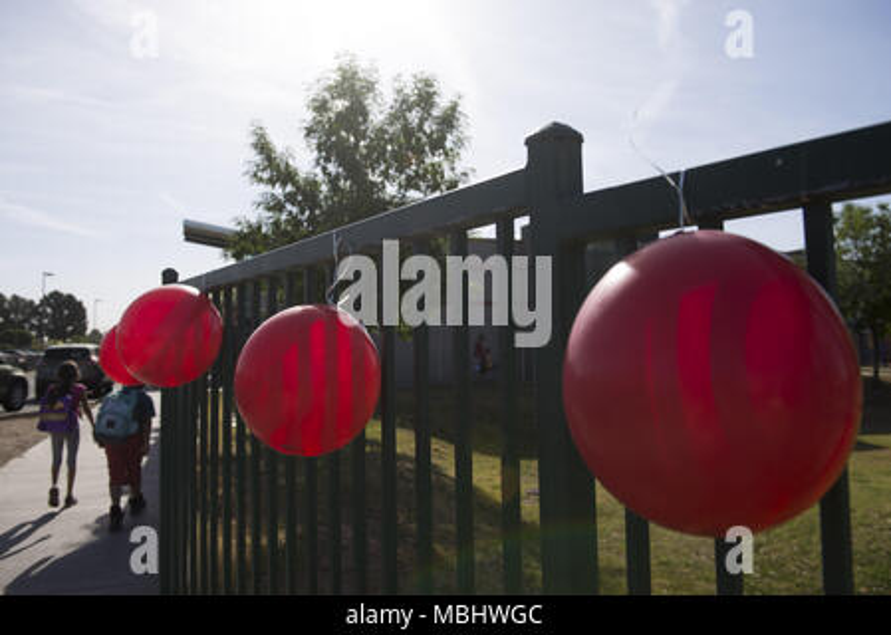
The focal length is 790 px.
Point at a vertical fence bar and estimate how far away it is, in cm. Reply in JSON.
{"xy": [550, 405], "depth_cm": 134.9}
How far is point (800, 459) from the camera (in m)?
0.869
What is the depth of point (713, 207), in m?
1.131
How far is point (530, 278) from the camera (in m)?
1.385
